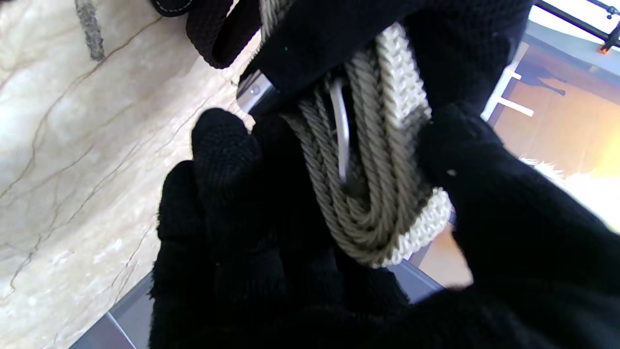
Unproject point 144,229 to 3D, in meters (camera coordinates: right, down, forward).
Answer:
(-0.190, 0.063, 0.303)

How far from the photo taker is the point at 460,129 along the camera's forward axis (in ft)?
0.242

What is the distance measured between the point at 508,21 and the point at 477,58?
0.040ft

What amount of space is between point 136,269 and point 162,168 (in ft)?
0.554

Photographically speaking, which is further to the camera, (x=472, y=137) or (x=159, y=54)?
(x=159, y=54)

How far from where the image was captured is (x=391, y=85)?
75mm

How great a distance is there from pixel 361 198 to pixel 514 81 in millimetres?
781

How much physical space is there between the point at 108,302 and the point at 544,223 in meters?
0.445

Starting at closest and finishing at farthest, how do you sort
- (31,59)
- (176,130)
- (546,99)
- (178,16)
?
(31,59) → (178,16) → (176,130) → (546,99)

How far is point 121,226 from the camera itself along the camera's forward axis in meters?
0.268

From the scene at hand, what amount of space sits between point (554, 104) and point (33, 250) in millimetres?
916

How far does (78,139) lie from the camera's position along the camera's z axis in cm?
17.7

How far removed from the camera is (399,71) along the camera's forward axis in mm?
75

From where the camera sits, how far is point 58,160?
176mm

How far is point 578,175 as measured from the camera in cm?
50.2

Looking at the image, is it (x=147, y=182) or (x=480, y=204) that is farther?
(x=147, y=182)

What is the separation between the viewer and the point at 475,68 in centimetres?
8.5

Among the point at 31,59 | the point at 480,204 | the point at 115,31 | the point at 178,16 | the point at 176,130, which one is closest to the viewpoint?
the point at 480,204

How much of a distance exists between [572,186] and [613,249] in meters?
0.620

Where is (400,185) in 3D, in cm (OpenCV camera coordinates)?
(2.8, 0.3, 8.1)

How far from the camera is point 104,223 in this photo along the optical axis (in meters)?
0.247

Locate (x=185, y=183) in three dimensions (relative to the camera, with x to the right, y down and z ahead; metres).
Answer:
(-0.043, 0.003, 0.091)

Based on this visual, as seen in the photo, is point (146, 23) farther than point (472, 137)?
Yes
